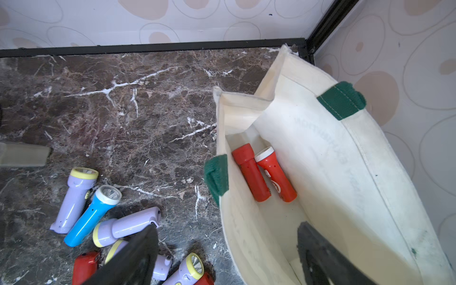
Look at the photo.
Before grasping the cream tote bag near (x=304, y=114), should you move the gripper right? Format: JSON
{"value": true}
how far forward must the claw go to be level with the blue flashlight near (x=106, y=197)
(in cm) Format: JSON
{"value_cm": 17.5}
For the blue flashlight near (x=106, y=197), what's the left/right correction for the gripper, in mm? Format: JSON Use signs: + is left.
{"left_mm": 244}
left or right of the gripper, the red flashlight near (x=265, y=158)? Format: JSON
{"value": "right"}
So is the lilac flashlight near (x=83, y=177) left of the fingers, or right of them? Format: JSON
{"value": "left"}
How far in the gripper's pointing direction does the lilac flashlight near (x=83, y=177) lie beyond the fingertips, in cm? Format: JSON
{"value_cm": 19.6}
